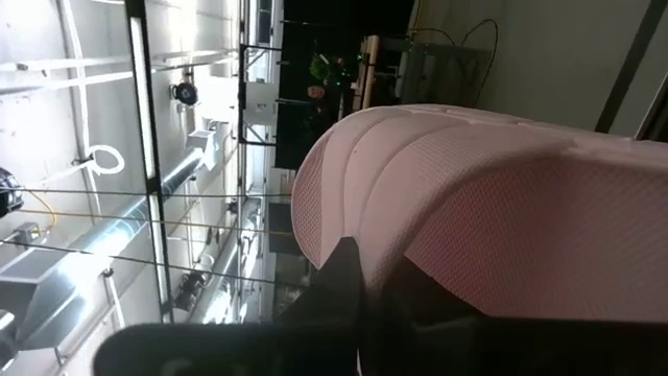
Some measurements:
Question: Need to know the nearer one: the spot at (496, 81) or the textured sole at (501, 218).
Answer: The textured sole at (501, 218).

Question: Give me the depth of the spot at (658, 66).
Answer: 4.1 ft.

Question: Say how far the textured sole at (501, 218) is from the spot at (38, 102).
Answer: 9.4 ft.

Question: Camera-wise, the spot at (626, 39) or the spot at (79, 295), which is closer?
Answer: The spot at (626, 39).

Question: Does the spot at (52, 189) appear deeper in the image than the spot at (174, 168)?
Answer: No.

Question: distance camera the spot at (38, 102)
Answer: 7.1 ft.

